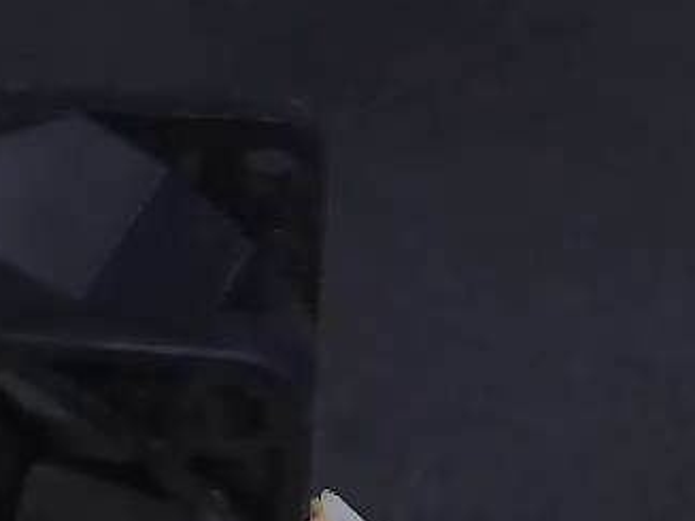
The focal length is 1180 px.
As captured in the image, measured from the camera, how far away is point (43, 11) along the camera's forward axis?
27.7 centimetres

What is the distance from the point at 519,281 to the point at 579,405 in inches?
1.27

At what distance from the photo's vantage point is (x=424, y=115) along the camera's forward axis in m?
0.263

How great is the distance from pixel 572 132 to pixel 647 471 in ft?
0.266

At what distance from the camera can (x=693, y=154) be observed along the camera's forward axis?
25.2 centimetres

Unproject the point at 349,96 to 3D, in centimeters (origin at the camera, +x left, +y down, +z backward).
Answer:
(-0.1, -3.8, -26.6)

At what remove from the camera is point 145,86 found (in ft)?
0.902

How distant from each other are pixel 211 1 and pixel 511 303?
3.89 inches

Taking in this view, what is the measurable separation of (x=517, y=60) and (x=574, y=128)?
20mm

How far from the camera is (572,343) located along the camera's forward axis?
26.5cm

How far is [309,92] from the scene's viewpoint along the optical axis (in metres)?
0.268

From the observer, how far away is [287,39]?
26.7 centimetres

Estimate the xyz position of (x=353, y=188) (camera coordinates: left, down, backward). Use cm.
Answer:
(-0.2, -1.7, -26.9)

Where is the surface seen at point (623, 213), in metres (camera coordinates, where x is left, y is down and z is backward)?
(-0.062, -0.011, -0.258)

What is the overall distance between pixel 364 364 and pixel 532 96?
74 mm

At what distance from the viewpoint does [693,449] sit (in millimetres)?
263

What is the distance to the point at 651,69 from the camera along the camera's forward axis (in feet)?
0.824

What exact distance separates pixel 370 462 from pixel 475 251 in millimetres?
57
